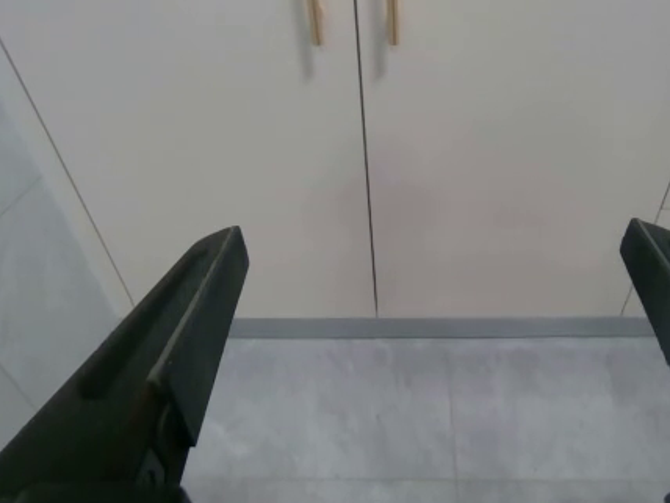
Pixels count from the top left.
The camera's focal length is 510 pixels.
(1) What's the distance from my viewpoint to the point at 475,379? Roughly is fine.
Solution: Depth: 89 centimetres.
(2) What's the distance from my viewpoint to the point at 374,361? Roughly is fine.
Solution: Depth: 95 centimetres.
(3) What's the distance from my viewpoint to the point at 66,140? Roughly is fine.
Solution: Depth: 70 centimetres.
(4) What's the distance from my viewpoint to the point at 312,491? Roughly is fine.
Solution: Depth: 79 centimetres.
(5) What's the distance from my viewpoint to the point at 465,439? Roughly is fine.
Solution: Depth: 82 centimetres.
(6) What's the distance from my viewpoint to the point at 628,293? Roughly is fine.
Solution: Depth: 78 centimetres.
